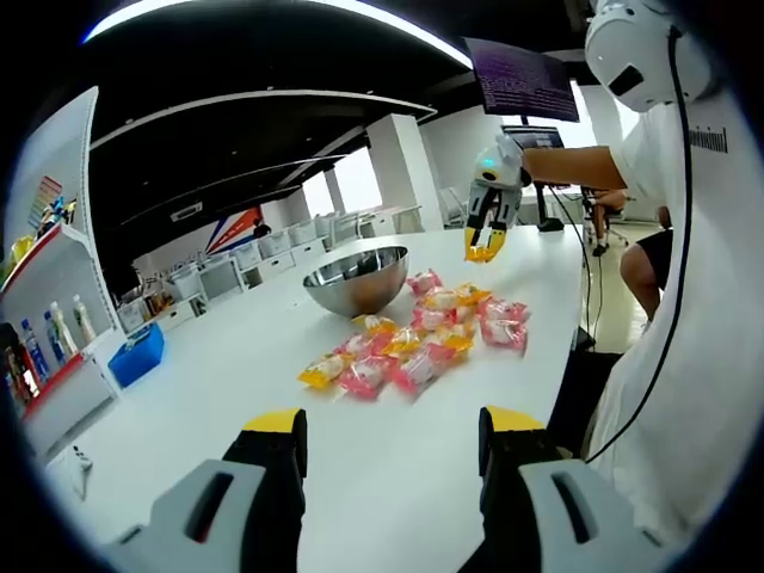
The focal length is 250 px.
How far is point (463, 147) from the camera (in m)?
4.268
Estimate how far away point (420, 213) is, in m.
4.235
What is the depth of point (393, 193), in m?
4.420
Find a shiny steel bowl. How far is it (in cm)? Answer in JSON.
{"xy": [356, 285], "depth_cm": 36.4}
